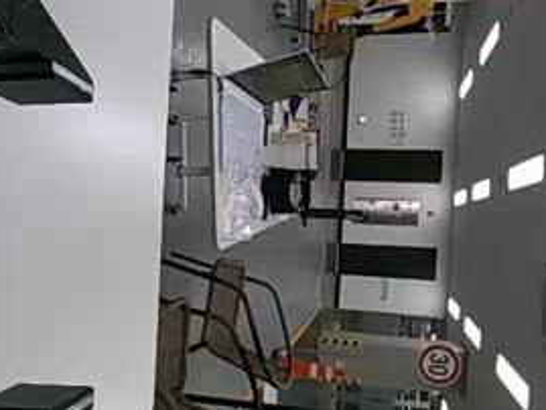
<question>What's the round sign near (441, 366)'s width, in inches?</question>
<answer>Somewhere near 17.5 in.</answer>
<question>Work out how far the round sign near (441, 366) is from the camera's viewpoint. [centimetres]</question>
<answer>464.8 cm or so.</answer>
